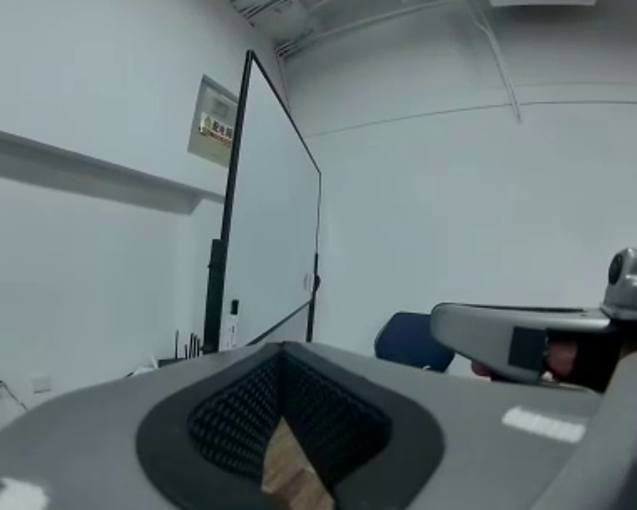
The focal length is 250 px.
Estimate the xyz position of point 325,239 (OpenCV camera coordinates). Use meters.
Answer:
(0.051, -0.111, 1.885)

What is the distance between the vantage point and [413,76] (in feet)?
5.17

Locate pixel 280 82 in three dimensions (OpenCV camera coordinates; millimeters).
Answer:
(-318, -1558, 1950)

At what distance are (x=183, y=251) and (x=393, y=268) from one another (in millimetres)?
1352

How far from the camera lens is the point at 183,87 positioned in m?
1.11

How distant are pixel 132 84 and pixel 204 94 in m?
0.53

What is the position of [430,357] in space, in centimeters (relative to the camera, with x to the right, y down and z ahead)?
(63.1, 57.7, 136.0)

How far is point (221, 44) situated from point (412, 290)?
6.979 ft

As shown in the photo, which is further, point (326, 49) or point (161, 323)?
point (326, 49)

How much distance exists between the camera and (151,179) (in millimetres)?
1109

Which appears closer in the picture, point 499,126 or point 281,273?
point 281,273

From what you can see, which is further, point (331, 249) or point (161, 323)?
point (331, 249)

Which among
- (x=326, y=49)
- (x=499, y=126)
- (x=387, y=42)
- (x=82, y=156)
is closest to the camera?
(x=82, y=156)

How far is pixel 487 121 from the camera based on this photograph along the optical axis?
4.581 ft

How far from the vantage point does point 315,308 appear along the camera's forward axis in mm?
1903

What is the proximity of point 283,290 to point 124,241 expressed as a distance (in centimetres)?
84.6

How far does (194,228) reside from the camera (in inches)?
55.88

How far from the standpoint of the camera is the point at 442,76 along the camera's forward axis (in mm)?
1491

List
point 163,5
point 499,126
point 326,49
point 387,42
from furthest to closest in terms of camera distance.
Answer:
1. point 326,49
2. point 387,42
3. point 499,126
4. point 163,5

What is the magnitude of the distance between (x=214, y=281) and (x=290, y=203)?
599 mm

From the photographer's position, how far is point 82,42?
0.57 m

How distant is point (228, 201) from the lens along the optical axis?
1.863ft

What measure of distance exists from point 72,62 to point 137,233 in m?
0.88
